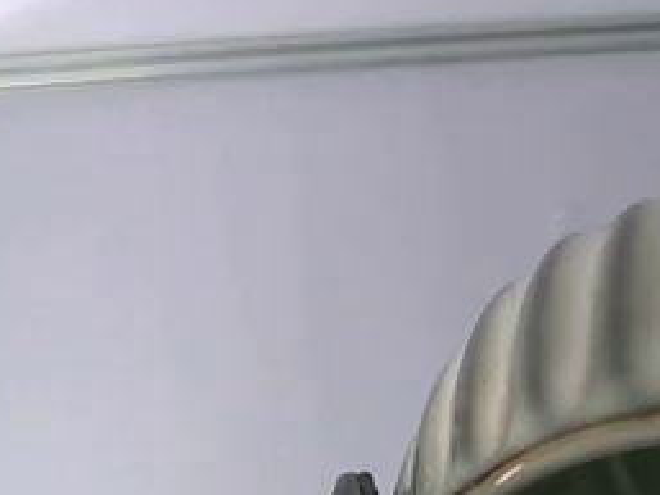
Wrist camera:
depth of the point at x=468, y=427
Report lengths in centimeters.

I'd say 11.6 centimeters.

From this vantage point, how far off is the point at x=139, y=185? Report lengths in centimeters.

It's 103.3 centimeters away.

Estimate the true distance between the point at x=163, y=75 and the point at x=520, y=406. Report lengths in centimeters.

That's roughly 97.7 centimeters.

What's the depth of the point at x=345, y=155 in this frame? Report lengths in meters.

1.019 meters.

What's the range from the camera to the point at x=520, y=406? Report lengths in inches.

4.4 inches or so.

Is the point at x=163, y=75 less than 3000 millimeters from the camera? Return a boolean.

true

